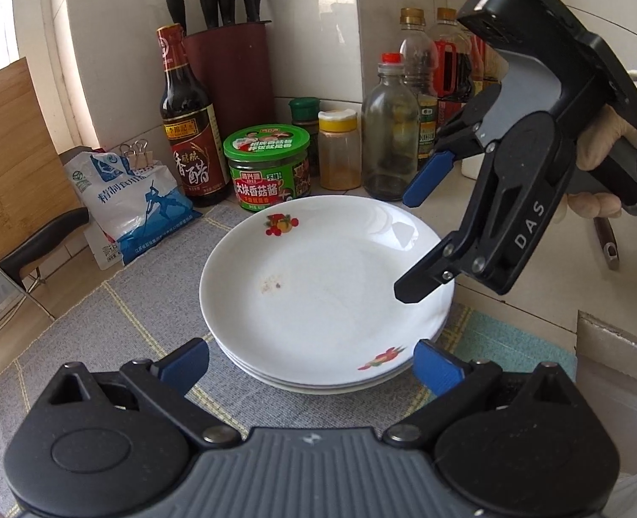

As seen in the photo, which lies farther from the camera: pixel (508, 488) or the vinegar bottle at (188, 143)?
the vinegar bottle at (188, 143)
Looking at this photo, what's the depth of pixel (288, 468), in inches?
1.8 in
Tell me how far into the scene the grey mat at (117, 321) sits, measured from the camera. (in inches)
10.0 in
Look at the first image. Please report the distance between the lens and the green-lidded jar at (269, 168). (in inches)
13.2 in
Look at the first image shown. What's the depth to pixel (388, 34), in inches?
13.3 in
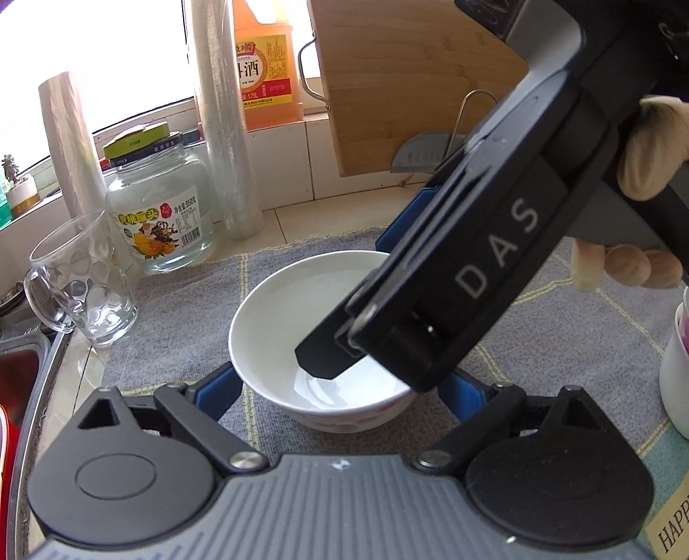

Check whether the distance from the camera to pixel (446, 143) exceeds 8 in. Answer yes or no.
yes
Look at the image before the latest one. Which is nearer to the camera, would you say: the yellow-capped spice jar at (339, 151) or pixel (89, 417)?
pixel (89, 417)
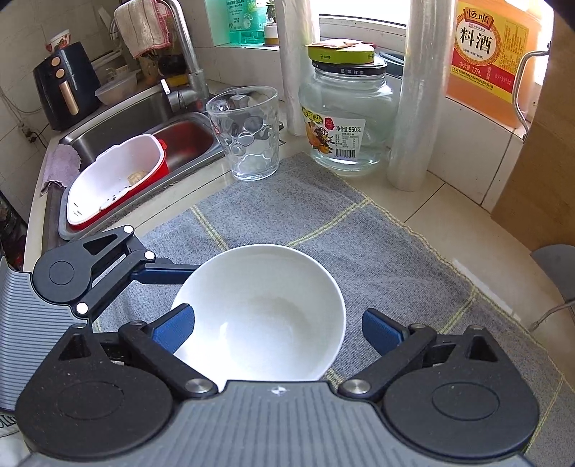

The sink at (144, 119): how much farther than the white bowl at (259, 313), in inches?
21.9 in
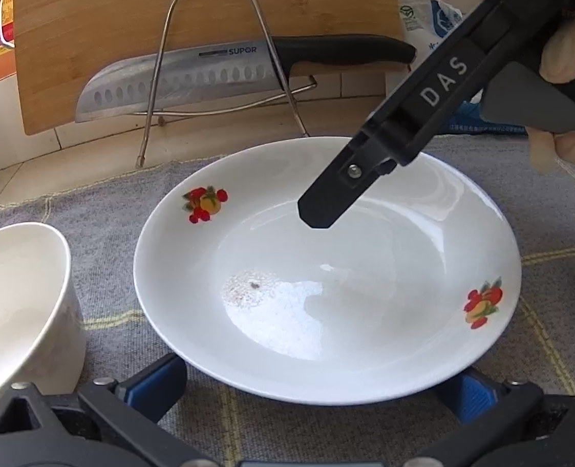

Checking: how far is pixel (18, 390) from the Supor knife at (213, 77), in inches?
10.9 in
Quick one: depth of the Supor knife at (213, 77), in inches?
11.7 in
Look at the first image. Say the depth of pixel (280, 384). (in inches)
6.6 in
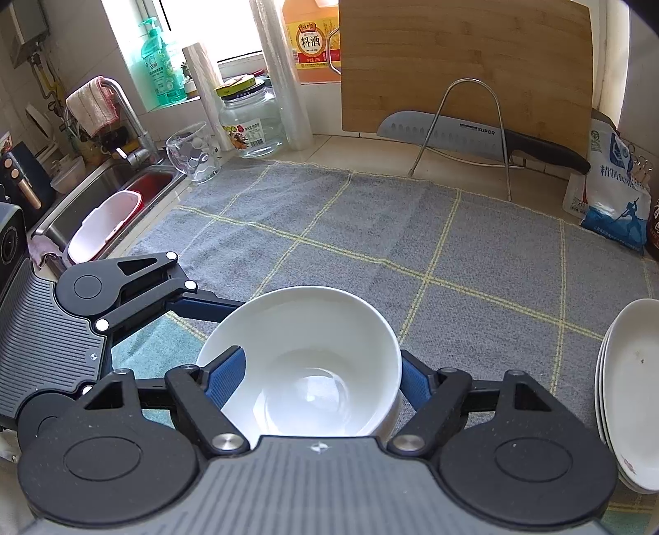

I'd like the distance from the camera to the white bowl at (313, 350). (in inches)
6.6 in
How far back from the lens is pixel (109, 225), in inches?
24.1 in
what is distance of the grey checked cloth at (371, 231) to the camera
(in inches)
13.7 in
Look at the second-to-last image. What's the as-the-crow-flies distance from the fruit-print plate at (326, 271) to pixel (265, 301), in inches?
1.4 in
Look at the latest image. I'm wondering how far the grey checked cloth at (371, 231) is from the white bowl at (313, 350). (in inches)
8.4 in
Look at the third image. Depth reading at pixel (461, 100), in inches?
8.4 in
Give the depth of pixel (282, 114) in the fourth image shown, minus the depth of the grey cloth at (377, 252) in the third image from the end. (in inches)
5.5 in
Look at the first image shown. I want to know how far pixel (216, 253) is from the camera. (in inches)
9.6 in
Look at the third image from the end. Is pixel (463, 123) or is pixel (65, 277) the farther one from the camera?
pixel (463, 123)
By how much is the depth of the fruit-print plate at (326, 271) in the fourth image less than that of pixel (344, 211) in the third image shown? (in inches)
2.8 in
